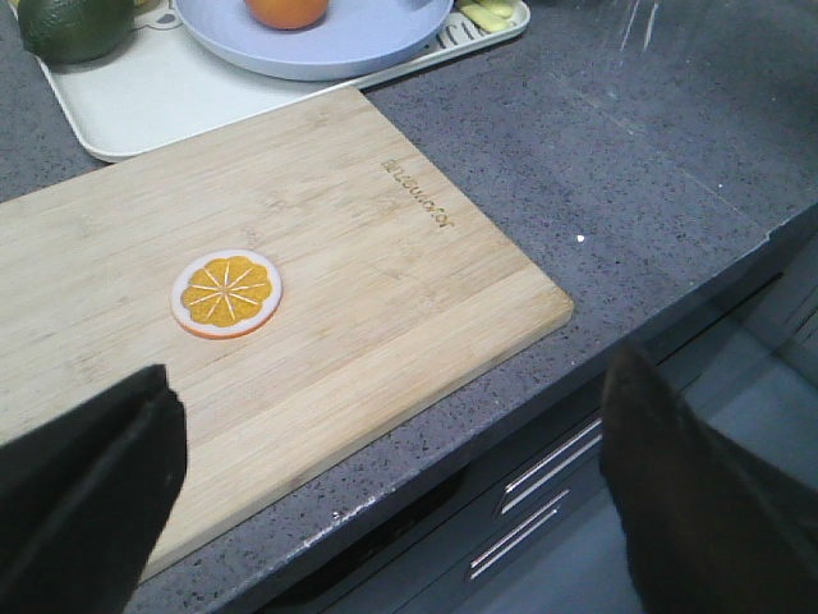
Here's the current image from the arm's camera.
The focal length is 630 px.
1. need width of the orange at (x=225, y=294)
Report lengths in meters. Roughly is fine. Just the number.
0.06
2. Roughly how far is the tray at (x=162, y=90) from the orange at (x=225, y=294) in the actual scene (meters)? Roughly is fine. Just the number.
0.22
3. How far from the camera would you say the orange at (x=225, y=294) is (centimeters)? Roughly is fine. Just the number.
33
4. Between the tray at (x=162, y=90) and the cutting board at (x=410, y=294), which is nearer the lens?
cutting board
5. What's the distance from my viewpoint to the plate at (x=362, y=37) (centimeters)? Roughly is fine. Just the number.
52
